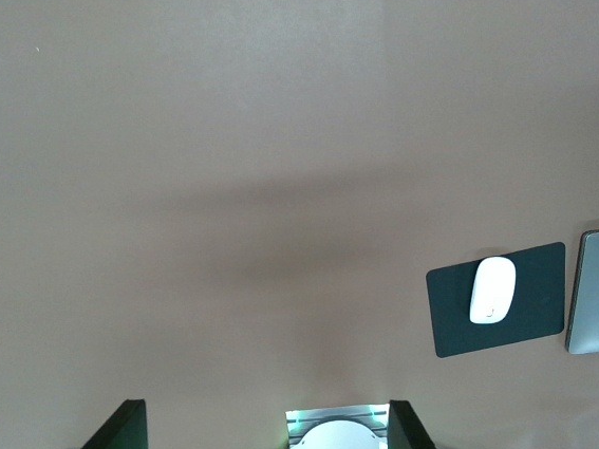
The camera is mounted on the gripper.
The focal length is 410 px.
Measure the width of the mouse located at x=495, y=274 from the image. A rough figure will do. 6 cm
what depth is the mouse located at x=495, y=274 at
A rough figure will do. 59 cm
